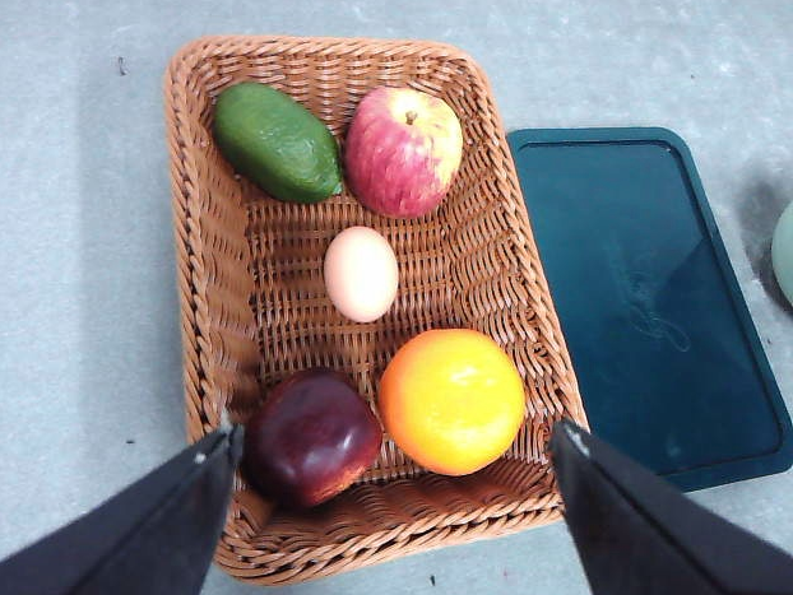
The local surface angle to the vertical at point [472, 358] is 74 degrees.
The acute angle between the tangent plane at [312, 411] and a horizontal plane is 4 degrees.
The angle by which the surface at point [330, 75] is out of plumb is 20 degrees.
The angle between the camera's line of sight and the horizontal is 66 degrees.
